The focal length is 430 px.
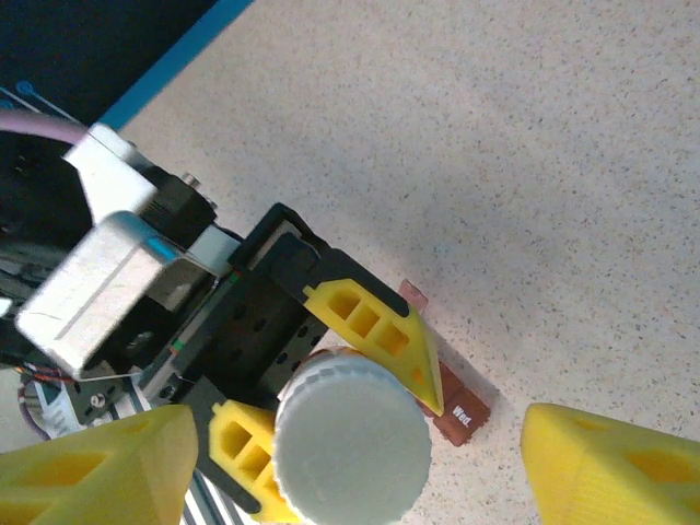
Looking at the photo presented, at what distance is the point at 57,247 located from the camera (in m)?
0.174

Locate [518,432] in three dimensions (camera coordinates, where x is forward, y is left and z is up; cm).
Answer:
(32.6, -12.8, -12.7)

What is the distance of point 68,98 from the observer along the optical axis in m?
0.606

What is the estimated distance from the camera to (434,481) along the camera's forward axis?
0.335m

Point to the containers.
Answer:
(459,413)

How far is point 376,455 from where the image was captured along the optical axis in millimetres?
106

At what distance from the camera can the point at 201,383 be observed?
163 mm

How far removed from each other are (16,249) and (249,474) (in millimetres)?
128

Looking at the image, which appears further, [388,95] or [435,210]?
[388,95]

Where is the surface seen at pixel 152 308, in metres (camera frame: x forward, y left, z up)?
(0.126, 0.059, -0.012)

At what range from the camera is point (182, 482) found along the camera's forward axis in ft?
0.285

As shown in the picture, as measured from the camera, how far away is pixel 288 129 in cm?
49.9

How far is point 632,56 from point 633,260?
0.645 ft

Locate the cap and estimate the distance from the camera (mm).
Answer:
[350,443], 106 mm

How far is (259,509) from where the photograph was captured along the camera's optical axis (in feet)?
0.476

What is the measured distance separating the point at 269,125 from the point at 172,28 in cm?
27.4

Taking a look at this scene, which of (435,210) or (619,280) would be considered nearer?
(619,280)

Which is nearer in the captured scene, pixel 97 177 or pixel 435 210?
pixel 97 177

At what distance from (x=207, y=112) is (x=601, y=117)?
17.82 inches
